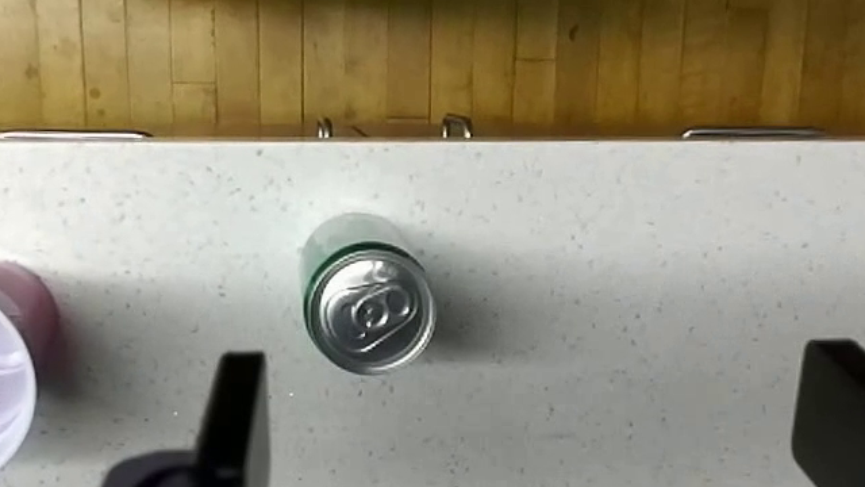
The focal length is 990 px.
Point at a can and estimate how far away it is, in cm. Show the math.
Location: (366, 280)
Edge pixels: (303, 298), (430, 288)
Span in the image = sqrt((430 - 303)^2 + (298 - 288)^2) = 127 px
Physical span ≈ 5.3 cm
Distance from the camera = focal length * physical span / span in the image = 990 * 5.3 / 127 = 41.3 cm
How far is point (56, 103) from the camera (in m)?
1.360
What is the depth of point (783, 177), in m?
0.516
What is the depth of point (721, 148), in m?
0.512
